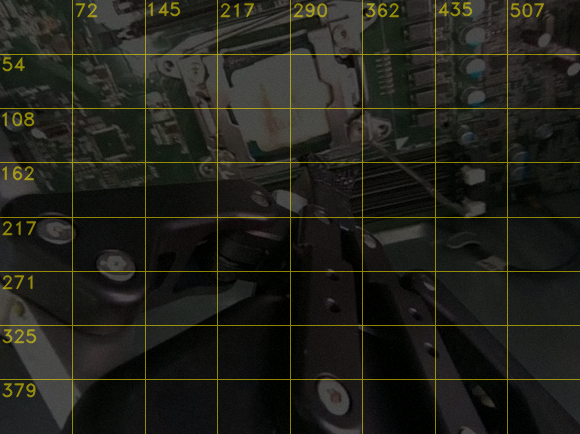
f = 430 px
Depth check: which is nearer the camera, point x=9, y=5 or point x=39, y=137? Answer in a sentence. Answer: It's point x=9, y=5.
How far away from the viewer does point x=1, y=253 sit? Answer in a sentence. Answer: That's 2.7 in.
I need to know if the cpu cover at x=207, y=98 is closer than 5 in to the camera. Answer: no
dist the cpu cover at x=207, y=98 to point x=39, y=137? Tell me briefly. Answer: Around 3.7 in.
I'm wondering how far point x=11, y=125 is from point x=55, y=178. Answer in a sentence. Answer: I'd say 1.3 in.
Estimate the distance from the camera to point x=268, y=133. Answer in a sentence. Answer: The camera is 8.3 in from point x=268, y=133.
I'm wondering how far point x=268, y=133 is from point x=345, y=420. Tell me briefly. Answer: Roughly 6.6 in in a straight line.
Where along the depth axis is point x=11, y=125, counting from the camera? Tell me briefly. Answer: About 8.3 in from the camera.
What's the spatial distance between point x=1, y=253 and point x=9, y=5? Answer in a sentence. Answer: My estimate is 6.8 in.
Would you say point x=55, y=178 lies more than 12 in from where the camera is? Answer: no
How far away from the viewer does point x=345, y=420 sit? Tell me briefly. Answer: About 2.3 in from the camera.
